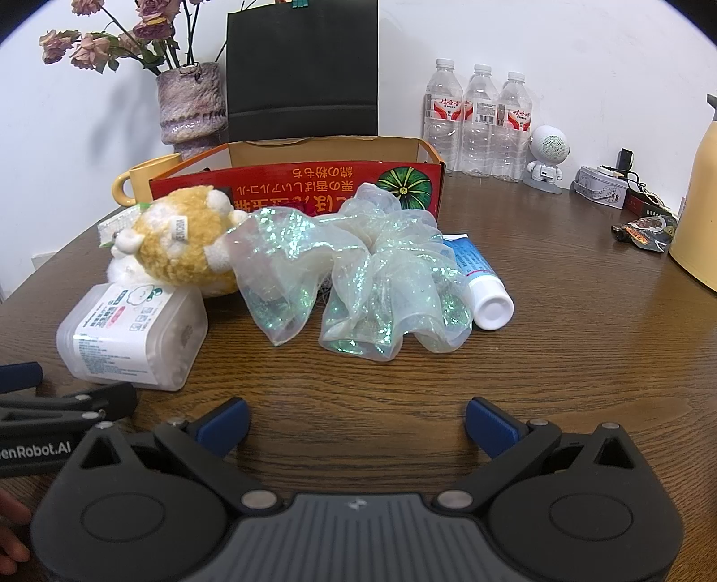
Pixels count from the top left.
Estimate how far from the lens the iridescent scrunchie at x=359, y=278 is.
0.157 m.
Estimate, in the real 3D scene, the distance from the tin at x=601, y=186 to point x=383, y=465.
0.679 m.
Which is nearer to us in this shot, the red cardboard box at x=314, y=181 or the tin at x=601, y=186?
The red cardboard box.
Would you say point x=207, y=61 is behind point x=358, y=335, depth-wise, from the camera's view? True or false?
True.
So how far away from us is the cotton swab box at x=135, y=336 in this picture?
0.137 m.
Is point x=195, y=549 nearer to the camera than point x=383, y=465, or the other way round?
Point x=195, y=549.
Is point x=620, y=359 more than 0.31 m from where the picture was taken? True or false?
False.
